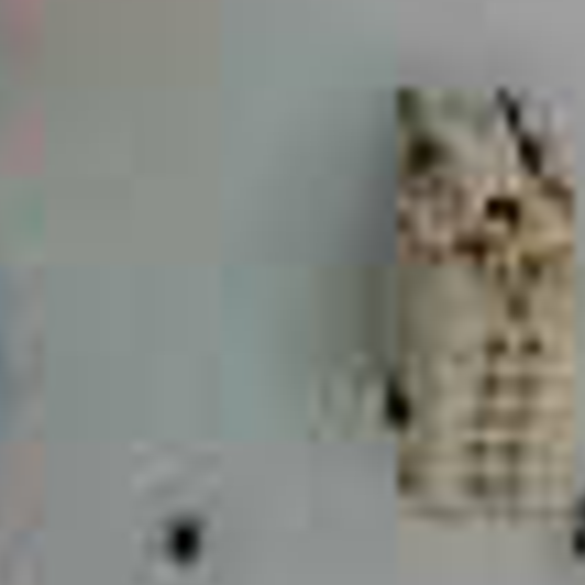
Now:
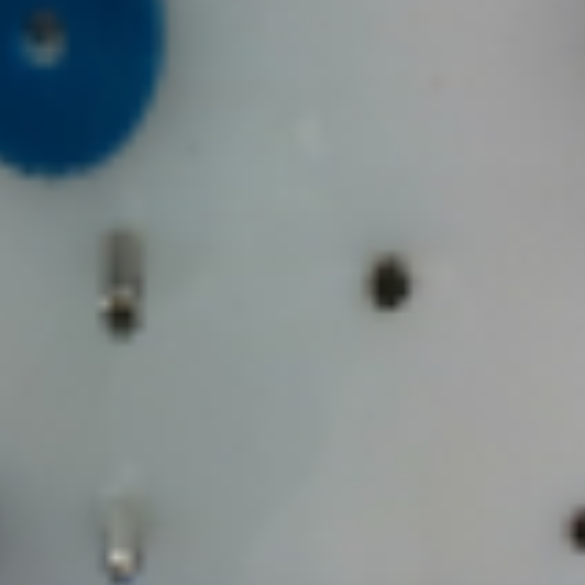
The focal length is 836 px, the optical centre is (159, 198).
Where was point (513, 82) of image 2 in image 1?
out of view
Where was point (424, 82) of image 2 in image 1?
out of view
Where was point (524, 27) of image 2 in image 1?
out of view
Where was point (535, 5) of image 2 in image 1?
out of view
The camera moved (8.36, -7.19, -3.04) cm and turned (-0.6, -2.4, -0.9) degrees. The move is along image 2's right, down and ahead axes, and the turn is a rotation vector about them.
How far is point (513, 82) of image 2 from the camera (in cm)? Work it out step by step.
Match in image 1: out of view, so can't triangulate
Depth by eye ~ 24.7 cm
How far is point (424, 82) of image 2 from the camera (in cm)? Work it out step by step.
Match in image 1: out of view, so can't triangulate
Depth by eye ~ 25.0 cm
